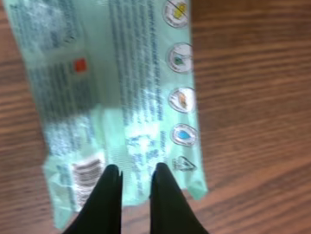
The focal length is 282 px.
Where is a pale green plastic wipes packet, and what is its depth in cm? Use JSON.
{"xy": [106, 60], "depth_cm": 11.4}
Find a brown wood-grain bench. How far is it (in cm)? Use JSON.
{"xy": [305, 53], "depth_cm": 15.8}
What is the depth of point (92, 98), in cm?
11.8
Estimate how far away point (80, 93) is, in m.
0.117
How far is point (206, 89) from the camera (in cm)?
15.1
